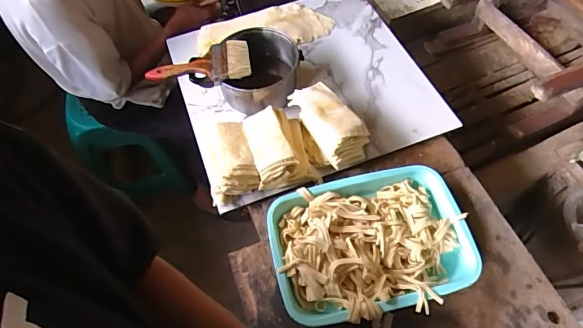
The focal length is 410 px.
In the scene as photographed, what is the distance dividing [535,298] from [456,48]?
97.6 centimetres

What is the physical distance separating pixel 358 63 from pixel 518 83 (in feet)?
2.426

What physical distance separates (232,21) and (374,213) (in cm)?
58.0

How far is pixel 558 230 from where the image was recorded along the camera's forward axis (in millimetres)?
1007

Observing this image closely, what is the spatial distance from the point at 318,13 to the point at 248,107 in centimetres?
33.4

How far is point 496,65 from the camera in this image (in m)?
1.365

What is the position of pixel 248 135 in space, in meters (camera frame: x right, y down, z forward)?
(-0.076, -0.050, 0.731)

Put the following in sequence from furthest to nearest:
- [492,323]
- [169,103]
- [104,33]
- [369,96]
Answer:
[169,103], [104,33], [369,96], [492,323]

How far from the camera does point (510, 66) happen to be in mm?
1357

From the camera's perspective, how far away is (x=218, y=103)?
85.5 cm

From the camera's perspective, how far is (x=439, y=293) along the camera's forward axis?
24.10 inches

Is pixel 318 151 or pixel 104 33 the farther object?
pixel 104 33

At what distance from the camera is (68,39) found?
83.4 centimetres

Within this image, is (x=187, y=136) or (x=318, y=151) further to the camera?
(x=187, y=136)

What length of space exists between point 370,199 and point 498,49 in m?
0.982

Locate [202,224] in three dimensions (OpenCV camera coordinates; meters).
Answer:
(-0.343, 0.233, 1.588)

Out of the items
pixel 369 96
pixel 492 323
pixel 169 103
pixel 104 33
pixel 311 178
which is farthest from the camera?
pixel 169 103

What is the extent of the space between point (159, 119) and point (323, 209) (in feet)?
2.214

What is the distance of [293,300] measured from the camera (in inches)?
24.82

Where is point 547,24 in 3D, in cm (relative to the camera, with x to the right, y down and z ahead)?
(87.0, -47.3, 140.0)

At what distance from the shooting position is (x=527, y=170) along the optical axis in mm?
970

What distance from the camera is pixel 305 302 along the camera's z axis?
2.089ft

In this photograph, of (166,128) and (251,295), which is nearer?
(251,295)
